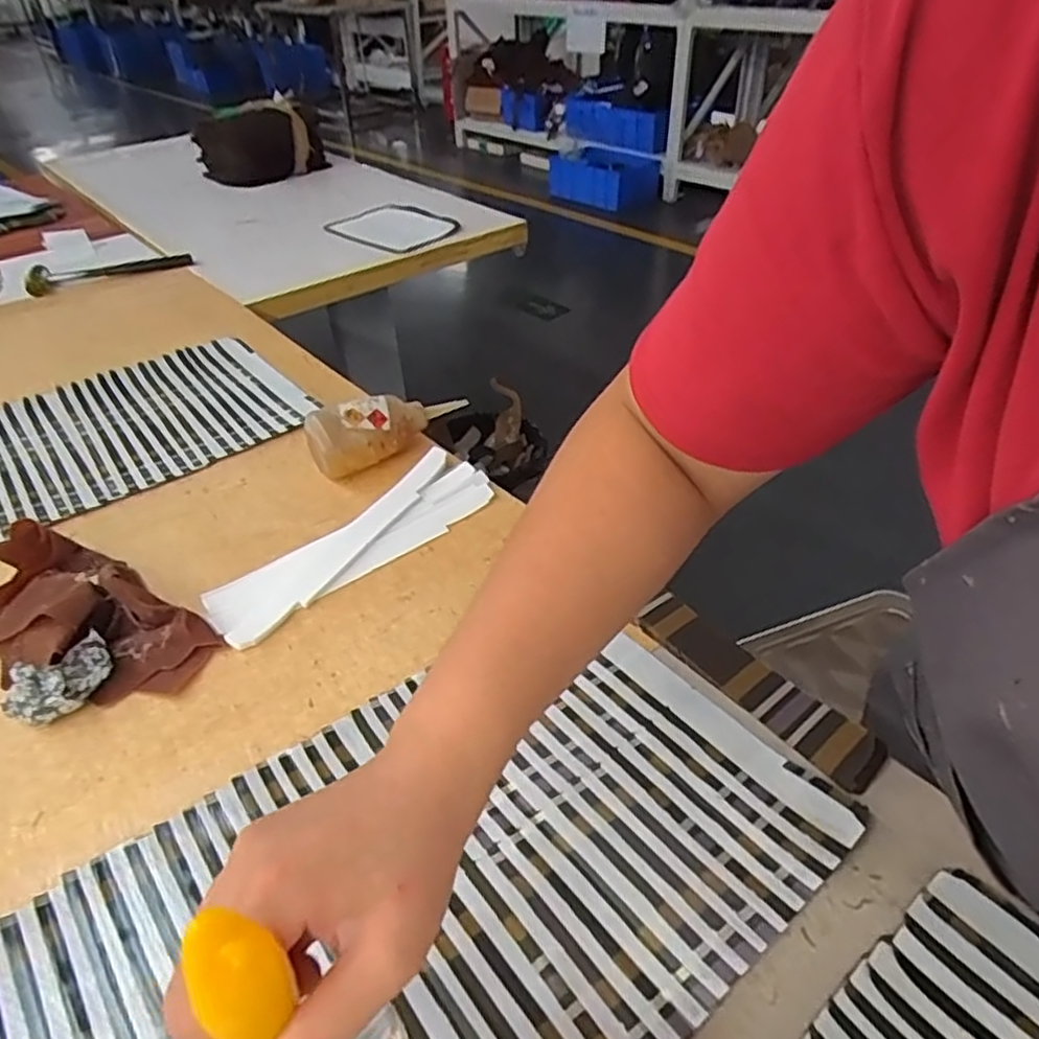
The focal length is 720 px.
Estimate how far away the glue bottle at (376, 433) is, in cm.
72.6
